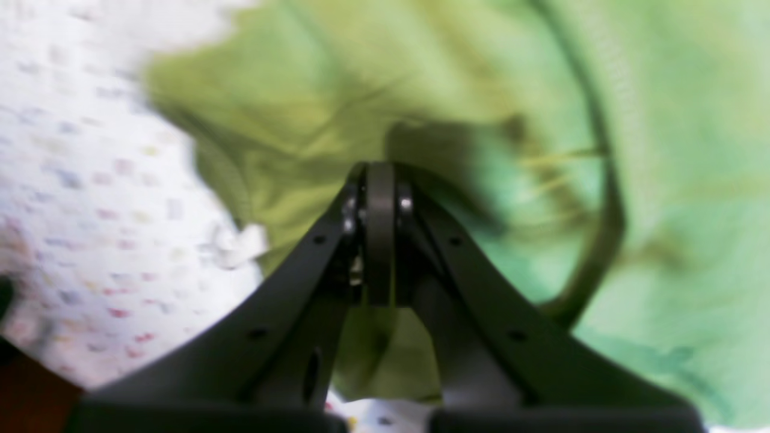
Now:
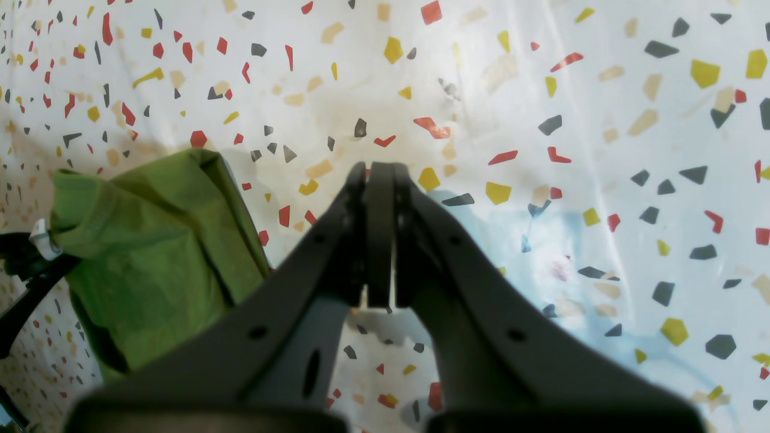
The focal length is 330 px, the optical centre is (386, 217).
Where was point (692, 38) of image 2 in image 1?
out of view
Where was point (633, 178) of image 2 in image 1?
out of view
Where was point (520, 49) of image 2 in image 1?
out of view
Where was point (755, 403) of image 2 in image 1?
out of view
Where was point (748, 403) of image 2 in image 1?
out of view
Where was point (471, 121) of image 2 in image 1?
out of view
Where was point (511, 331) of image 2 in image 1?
on the gripper
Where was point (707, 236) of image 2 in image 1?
out of view
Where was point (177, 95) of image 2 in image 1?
out of view
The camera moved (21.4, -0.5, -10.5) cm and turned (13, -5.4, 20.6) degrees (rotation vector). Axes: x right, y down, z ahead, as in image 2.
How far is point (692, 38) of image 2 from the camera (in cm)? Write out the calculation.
Same point in image 1: out of view, so can't triangulate
Depth by eye ≈ 13.8 cm
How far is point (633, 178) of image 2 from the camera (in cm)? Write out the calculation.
Same point in image 1: out of view, so can't triangulate
Depth by eye ≈ 15.4 cm
